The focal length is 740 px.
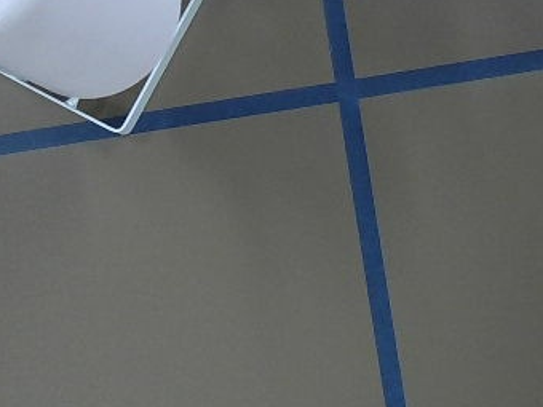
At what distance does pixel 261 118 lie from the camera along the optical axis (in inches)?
14.48

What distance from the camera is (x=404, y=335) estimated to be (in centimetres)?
36.5

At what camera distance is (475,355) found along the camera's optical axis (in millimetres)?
363

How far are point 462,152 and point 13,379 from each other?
0.249 m

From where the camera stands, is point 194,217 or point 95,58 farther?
point 194,217

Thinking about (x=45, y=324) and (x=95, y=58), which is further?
(x=45, y=324)

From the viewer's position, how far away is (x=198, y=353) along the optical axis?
368mm

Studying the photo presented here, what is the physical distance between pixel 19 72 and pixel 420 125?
19.5 centimetres

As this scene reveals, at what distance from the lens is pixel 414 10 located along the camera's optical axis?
1.197ft

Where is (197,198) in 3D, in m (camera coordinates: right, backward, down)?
(-0.037, -0.369, -0.002)

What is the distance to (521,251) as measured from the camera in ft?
1.189

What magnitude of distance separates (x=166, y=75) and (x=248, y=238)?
0.090 m

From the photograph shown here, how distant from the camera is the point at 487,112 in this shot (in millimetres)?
363

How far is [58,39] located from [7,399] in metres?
0.216

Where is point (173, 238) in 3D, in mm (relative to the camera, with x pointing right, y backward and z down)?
(-49, -369, 17)

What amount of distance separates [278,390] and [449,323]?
91mm

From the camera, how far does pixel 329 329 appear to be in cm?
36.6

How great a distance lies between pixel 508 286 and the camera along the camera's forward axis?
363 mm

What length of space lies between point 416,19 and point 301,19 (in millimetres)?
57

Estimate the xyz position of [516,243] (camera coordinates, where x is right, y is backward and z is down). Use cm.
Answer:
(12.1, -36.3, 2.0)
